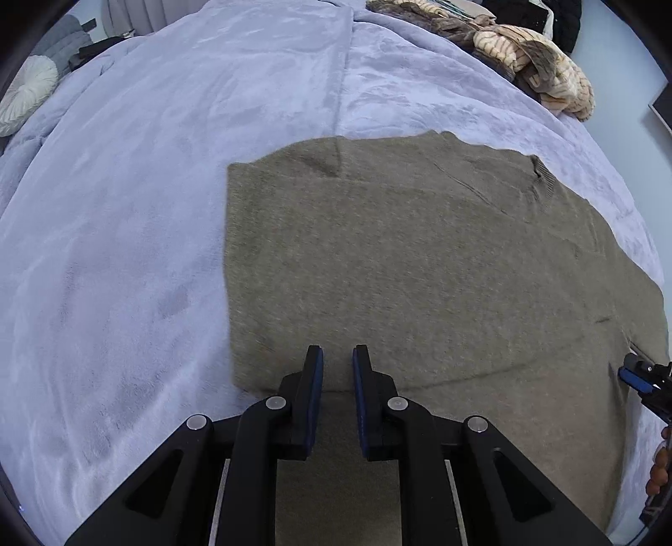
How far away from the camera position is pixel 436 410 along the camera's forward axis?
128mm

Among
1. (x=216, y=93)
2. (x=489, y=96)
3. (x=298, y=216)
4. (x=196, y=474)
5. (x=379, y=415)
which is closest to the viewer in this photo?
(x=196, y=474)

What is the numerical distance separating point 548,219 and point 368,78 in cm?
26.0

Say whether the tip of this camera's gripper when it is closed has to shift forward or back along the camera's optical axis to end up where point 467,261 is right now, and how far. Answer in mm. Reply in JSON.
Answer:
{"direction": "forward", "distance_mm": 31}

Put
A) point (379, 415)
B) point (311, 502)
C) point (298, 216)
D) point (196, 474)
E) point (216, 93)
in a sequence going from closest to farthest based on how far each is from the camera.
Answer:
point (196, 474) < point (379, 415) < point (311, 502) < point (298, 216) < point (216, 93)

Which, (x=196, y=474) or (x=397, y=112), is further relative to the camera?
(x=397, y=112)

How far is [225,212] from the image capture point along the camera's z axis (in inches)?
6.33

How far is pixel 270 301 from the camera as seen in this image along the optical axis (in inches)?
5.38

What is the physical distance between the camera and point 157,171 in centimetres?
15.8

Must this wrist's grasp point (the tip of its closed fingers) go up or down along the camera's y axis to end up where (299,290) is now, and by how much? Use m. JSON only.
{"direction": "up", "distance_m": 0.032}

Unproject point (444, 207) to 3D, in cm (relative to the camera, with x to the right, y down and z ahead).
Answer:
(7.7, -5.7, 17.1)

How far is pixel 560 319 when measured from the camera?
0.158 metres

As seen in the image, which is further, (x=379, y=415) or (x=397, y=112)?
(x=397, y=112)

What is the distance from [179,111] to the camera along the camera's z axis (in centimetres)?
17.9

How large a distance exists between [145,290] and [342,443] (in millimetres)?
150

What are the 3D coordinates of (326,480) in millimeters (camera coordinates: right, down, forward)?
(-6, 103, 109)

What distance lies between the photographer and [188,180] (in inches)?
6.39

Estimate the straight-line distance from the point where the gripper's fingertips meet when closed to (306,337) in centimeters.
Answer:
1.8

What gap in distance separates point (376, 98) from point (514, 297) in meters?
0.227

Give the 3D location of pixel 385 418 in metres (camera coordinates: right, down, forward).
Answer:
(0.015, 0.042, 0.074)

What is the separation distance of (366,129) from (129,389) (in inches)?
10.55

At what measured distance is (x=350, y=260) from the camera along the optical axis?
0.495ft

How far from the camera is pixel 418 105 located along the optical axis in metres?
0.213

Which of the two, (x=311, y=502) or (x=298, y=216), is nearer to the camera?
(x=311, y=502)

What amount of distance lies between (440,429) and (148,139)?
0.294 meters

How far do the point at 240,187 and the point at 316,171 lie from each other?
0.180ft

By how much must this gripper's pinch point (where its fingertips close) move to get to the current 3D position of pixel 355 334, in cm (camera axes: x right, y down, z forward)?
(0.9, -0.9, 0.6)
